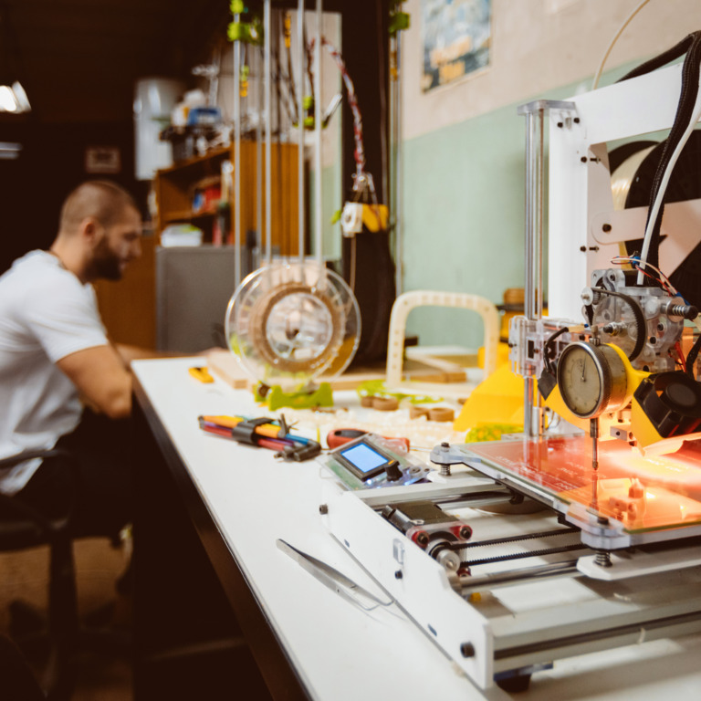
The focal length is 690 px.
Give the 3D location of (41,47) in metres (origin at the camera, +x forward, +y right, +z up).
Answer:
(6.05, -2.72, 2.66)

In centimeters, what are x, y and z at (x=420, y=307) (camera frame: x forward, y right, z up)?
(259, 26, 16)

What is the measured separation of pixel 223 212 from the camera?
3.83 metres

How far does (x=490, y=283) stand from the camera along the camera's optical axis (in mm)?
2045

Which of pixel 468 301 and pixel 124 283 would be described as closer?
pixel 468 301

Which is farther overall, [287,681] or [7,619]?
[7,619]

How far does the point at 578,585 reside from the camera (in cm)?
54

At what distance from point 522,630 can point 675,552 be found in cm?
15

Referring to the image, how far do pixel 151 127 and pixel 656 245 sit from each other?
602 cm

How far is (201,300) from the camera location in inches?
126

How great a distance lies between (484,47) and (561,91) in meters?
0.40

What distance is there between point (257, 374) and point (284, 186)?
241cm

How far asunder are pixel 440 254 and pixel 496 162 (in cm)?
46

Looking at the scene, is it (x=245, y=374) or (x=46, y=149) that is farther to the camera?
(x=46, y=149)

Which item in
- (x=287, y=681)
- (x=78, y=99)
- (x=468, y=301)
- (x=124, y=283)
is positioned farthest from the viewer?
(x=78, y=99)

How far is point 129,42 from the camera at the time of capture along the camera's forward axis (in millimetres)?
5992

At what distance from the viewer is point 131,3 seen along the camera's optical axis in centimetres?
498

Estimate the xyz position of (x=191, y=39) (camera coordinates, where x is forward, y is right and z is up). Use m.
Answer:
(5.53, -1.28, 2.50)

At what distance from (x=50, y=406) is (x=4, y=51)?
536cm

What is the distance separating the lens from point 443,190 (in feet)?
7.55

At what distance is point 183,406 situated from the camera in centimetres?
134

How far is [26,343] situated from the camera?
1.90 metres

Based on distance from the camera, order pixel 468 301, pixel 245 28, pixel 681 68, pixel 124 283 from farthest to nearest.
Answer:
pixel 124 283, pixel 245 28, pixel 468 301, pixel 681 68
